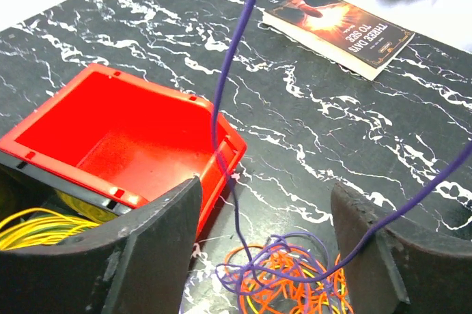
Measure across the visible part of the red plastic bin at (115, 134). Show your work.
True span: about 18.2 cm
Edge pixels: (47, 101), (224, 178)
Apparent span = sqrt((224 - 47)^2 + (178 - 101)^2) = 193 px
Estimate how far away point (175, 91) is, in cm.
29.1
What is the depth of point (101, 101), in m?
0.324
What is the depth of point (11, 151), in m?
0.242
